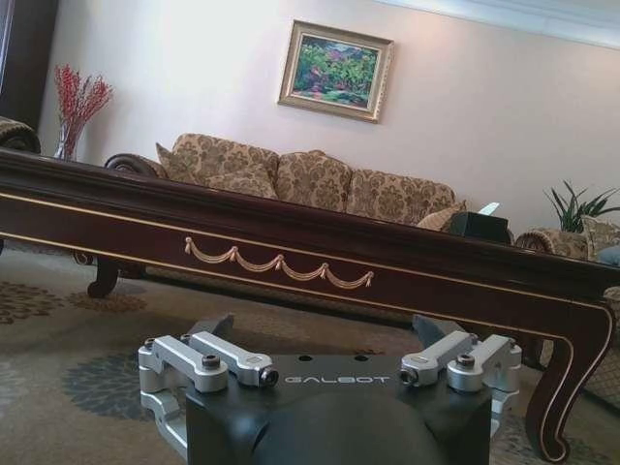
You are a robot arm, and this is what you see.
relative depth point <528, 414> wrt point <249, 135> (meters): -1.99
